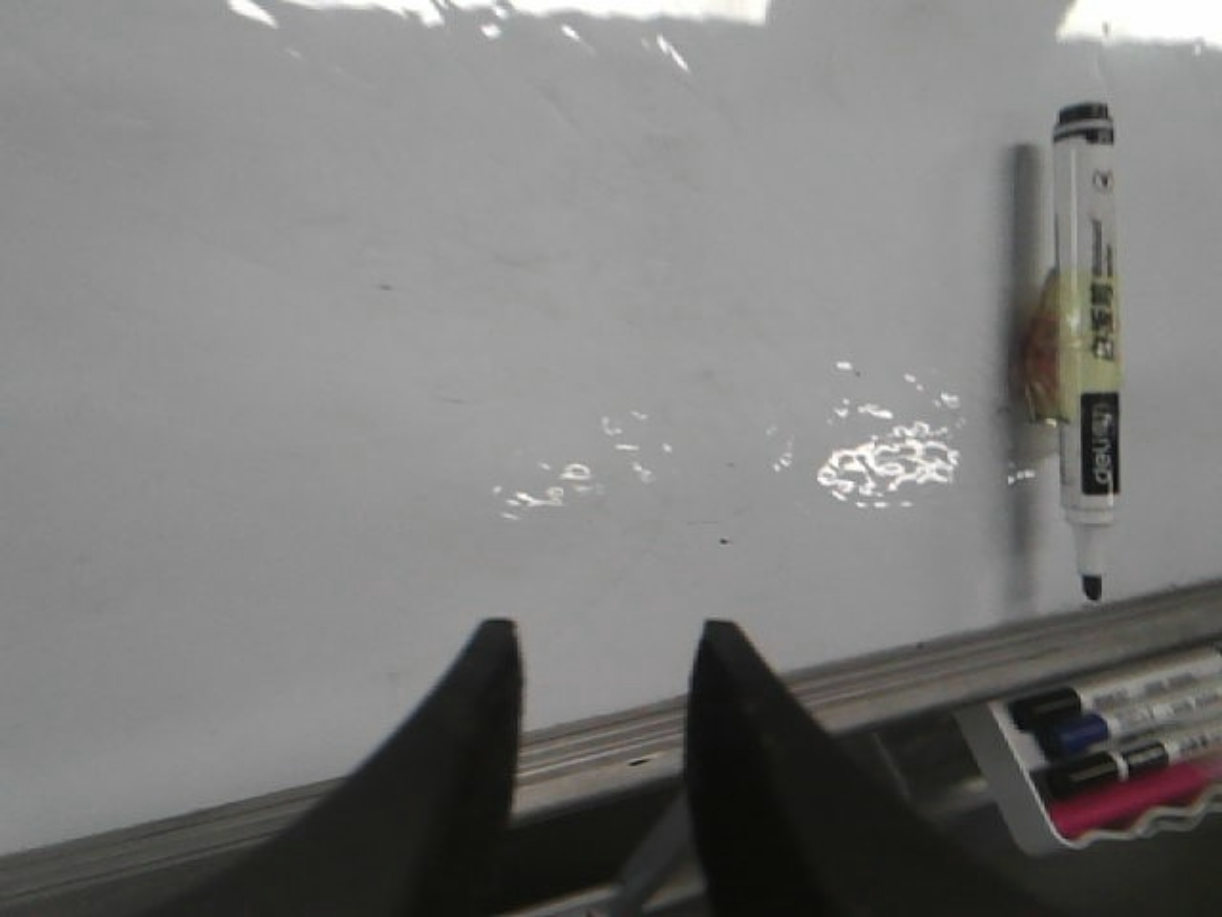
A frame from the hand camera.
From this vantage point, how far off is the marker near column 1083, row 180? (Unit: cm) Roughly 26.3 centimetres.
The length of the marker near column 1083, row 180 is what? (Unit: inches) 5.5 inches, roughly.
